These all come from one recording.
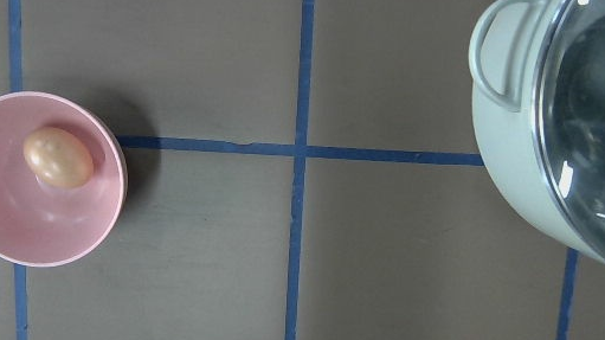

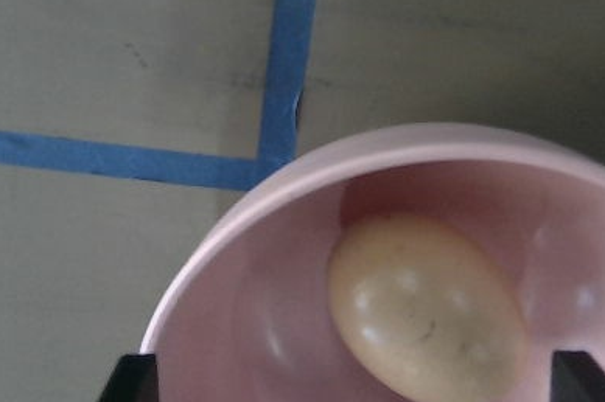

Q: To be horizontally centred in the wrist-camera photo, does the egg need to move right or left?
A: left
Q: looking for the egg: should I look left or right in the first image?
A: left
